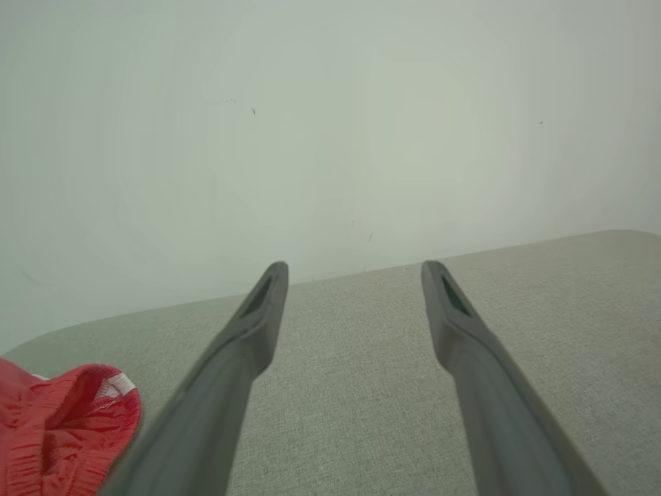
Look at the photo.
From this vantage point, how far off is the spot at pixel x=19, y=177, in cm?
51.9 cm.
Which of the spot at pixel x=308, y=132 and the spot at pixel x=203, y=419 is the camera farther from?
The spot at pixel x=308, y=132.
Is the spot at pixel x=329, y=215 more remote from the camera than the spot at pixel x=58, y=466? Yes or no?
Yes.
Give the depth of the spot at pixel x=204, y=29 relative to the camera. In cm, please.
50.7 cm.
How far is the spot at pixel x=70, y=270 from where the picture was taken, in cm?
57.5 cm.
